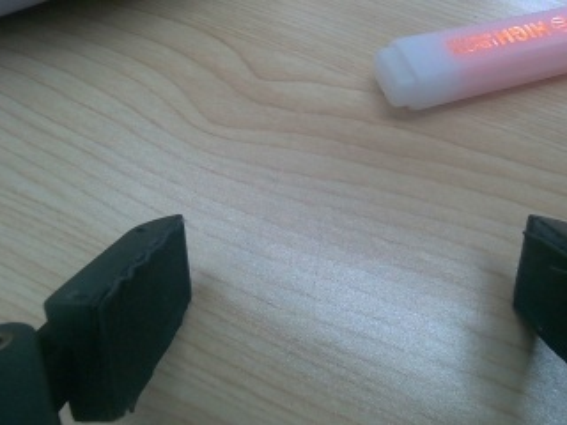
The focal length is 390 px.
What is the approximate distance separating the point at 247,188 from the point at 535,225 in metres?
0.077

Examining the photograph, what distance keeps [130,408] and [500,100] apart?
136 millimetres

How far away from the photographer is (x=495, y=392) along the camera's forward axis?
0.282 ft

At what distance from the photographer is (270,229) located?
0.362ft

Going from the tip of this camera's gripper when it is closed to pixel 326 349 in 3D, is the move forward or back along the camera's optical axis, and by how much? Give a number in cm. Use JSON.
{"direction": "back", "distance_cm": 1.7}

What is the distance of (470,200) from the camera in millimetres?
109

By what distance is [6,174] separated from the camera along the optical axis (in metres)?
0.127

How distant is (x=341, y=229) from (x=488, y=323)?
1.78 inches

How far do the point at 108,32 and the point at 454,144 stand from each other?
0.449ft

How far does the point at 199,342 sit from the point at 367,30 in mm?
126

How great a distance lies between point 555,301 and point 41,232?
5.15 inches

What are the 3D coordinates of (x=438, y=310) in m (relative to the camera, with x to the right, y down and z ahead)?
(0.040, 0.025, 0.096)

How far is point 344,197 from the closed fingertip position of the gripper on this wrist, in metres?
0.011

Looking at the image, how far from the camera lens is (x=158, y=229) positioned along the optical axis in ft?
0.268

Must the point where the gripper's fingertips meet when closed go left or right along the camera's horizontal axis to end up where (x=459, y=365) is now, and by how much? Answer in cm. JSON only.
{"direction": "right", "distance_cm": 2.4}

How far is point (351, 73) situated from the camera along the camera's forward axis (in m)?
0.136

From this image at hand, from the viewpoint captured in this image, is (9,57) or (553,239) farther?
(9,57)

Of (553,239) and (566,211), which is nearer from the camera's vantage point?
(553,239)

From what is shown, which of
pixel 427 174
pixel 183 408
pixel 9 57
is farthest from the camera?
pixel 9 57

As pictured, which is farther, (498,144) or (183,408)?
(498,144)

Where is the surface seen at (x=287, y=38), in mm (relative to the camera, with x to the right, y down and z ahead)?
(2, -67, 148)

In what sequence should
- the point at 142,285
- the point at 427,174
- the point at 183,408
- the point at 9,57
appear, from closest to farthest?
the point at 142,285
the point at 183,408
the point at 427,174
the point at 9,57

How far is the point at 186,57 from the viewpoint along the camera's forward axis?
0.146 m

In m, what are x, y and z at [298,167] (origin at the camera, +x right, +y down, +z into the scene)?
(0.005, -0.014, 0.119)

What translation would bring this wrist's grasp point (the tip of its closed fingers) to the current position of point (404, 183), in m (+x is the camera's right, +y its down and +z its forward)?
(0.018, -0.015, 0.003)

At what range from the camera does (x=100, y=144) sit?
5.11 inches

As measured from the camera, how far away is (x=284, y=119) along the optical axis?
0.129 meters
